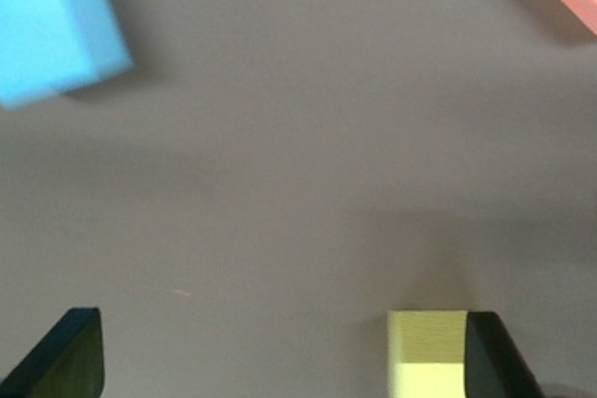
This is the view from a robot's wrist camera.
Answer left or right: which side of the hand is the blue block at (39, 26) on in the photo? left
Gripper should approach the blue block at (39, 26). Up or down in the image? up
